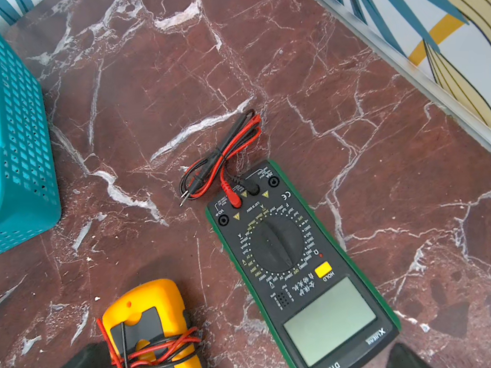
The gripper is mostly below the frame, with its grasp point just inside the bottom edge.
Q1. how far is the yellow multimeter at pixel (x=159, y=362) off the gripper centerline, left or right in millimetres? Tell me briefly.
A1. 66 millimetres left, more or less.

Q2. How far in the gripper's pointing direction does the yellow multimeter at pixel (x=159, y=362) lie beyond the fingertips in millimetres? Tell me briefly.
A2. 82 millimetres ahead.

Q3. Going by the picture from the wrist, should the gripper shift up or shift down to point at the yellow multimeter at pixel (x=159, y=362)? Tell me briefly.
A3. Looks like down.

